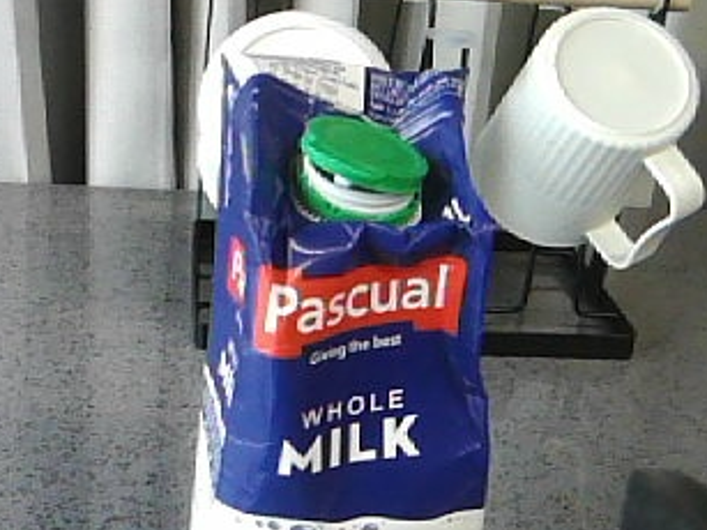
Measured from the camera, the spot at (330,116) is 27.1 centimeters away.
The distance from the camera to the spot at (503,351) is 57.4 centimeters.
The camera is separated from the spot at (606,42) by 51.2 centimeters.
